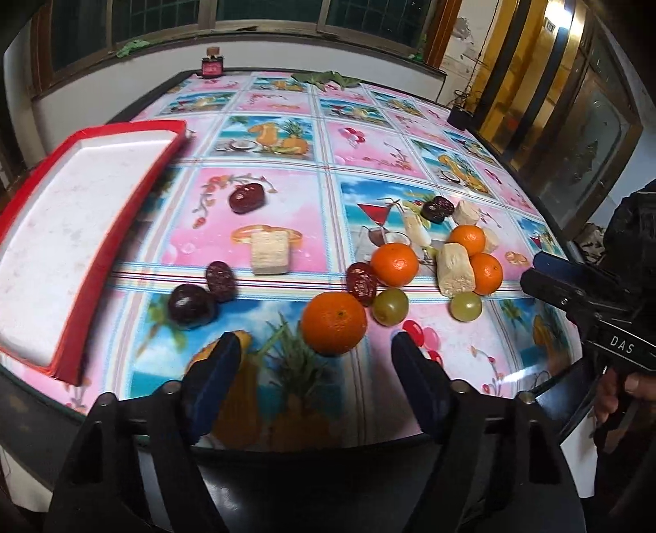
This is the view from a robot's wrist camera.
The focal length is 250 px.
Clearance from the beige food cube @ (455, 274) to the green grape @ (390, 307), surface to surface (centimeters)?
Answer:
4.8
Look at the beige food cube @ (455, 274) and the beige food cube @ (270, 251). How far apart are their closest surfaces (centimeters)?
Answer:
11.7
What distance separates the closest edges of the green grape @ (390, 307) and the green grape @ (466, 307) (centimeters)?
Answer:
4.8
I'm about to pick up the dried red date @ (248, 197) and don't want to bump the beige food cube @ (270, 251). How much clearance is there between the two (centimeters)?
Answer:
4.7
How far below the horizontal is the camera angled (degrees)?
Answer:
52
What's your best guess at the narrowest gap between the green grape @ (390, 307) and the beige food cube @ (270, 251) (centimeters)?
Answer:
5.9
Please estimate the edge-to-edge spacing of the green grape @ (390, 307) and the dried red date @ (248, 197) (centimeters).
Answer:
11.7
